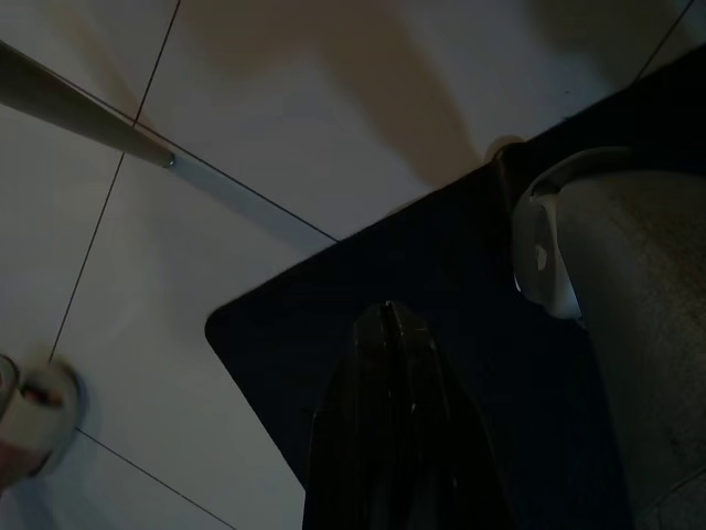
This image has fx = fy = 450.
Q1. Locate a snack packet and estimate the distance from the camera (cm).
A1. Can't see any snack packet

Q2. Do you have the dark mat in sight?
A2. Yes

